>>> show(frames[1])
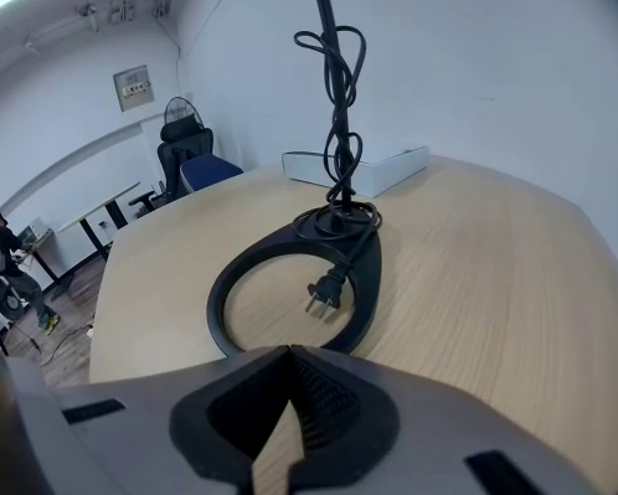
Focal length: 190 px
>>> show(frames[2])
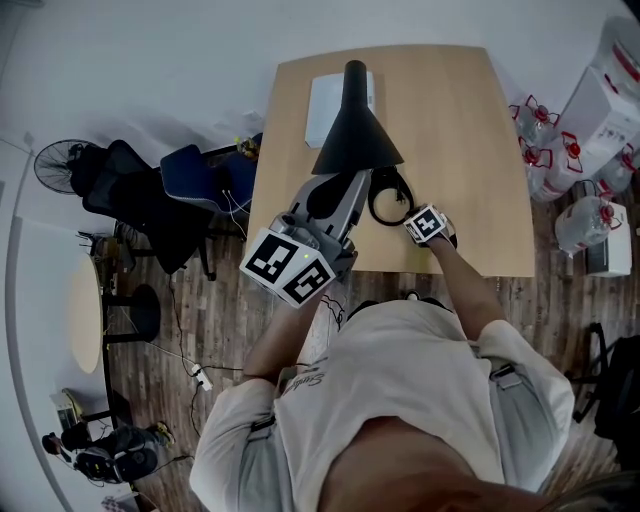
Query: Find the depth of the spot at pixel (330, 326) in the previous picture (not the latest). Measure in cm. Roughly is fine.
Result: 14 cm
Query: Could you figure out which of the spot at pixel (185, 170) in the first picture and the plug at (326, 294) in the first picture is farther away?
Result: the spot at pixel (185, 170) in the first picture
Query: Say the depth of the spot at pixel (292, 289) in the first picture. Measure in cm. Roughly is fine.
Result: 17 cm
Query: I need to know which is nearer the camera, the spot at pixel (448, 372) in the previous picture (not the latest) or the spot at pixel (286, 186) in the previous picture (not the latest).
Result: the spot at pixel (448, 372) in the previous picture (not the latest)
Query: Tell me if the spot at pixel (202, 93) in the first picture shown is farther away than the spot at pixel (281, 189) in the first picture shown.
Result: yes
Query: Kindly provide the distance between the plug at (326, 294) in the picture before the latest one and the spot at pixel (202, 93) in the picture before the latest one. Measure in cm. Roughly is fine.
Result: 273 cm
